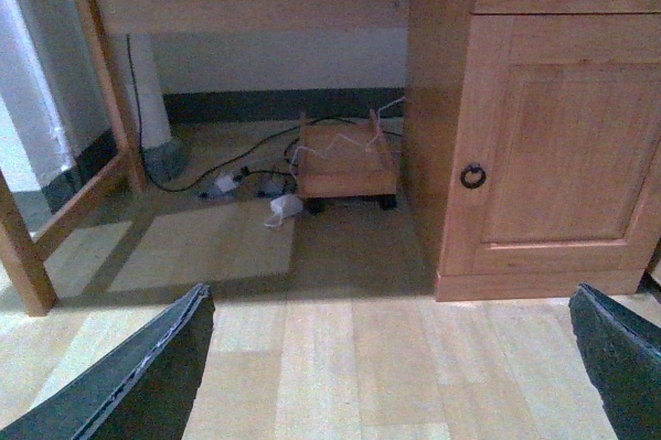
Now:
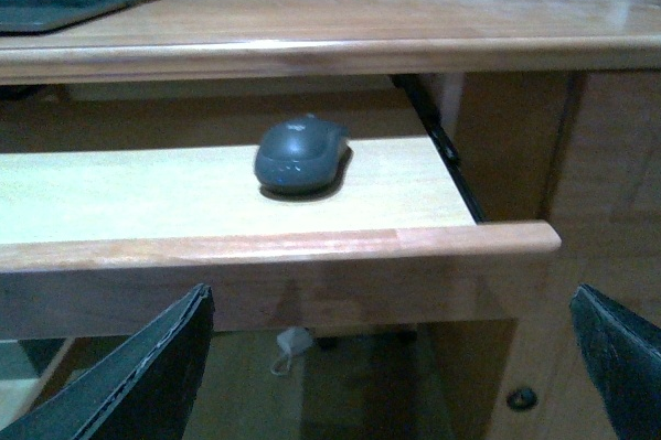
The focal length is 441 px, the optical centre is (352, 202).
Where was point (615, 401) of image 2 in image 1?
on the gripper
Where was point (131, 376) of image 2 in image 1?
on the gripper
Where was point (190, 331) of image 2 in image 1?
on the gripper
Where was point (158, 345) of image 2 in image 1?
on the gripper
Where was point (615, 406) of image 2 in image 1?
on the gripper
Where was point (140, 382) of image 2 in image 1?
on the gripper
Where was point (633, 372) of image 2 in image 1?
on the gripper
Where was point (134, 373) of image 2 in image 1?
on the gripper
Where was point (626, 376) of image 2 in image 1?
on the gripper
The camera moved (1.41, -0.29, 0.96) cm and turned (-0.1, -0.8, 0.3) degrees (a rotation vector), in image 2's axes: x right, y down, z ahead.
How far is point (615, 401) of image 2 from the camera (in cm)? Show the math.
In image 1: it moves with the camera, so can't triangulate
Estimated depth ≈ 8.7 cm
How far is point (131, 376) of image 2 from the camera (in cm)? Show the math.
In image 1: it moves with the camera, so can't triangulate
Estimated depth ≈ 7.0 cm
